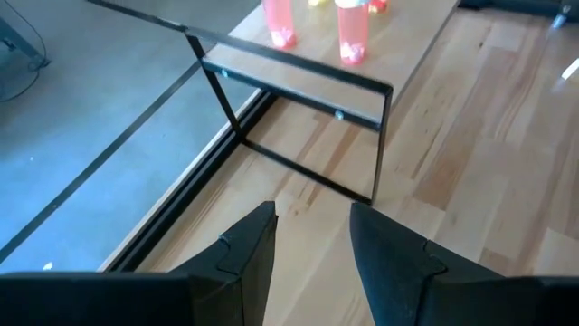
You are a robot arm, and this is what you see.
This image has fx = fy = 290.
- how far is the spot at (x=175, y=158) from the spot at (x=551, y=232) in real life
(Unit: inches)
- 61.4 inches.
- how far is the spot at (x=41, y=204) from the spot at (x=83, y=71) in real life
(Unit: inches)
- 42.4 inches.
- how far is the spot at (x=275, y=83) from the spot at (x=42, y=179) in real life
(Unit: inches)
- 77.2 inches.
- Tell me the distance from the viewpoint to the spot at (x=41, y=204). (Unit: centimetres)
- 154.6 centimetres.
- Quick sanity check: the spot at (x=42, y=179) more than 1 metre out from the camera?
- Yes.
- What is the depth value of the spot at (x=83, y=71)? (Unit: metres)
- 2.117 metres.
